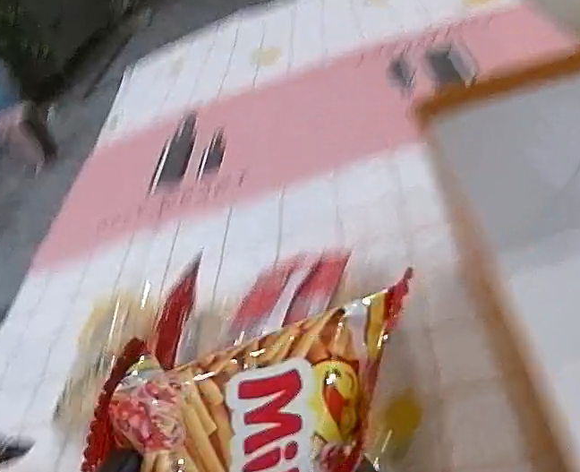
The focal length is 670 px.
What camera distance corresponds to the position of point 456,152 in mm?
355

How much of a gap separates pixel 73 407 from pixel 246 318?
0.120 meters

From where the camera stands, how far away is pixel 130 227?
1.979 ft

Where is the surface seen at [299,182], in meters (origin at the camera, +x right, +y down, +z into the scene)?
(0.008, -0.044, 0.548)

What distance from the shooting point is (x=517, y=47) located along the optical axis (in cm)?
61.3

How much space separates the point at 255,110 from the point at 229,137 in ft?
0.172

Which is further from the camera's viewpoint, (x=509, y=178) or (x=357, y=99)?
(x=357, y=99)

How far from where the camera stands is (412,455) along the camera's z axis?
0.294 meters

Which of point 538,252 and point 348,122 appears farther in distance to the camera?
point 348,122

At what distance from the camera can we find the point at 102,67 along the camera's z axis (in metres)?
3.209

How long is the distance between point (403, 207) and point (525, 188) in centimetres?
11.3

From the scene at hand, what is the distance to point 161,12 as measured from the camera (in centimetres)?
384.3

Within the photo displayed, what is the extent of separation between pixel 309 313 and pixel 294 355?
8.27 inches

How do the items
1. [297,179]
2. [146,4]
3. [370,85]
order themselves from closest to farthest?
[297,179] → [370,85] → [146,4]

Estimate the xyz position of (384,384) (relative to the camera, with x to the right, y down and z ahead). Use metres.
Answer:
(0.049, 0.075, 0.337)

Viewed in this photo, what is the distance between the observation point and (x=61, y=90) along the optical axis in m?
3.150

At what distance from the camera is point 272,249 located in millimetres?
481

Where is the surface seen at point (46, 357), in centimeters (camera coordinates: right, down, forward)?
(-18.5, 9.0, 48.2)

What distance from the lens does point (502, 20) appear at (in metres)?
0.684

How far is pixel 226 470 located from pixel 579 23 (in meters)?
0.639

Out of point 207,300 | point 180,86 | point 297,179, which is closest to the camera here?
point 207,300

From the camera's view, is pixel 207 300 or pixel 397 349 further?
pixel 207 300

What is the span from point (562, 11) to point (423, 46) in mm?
160
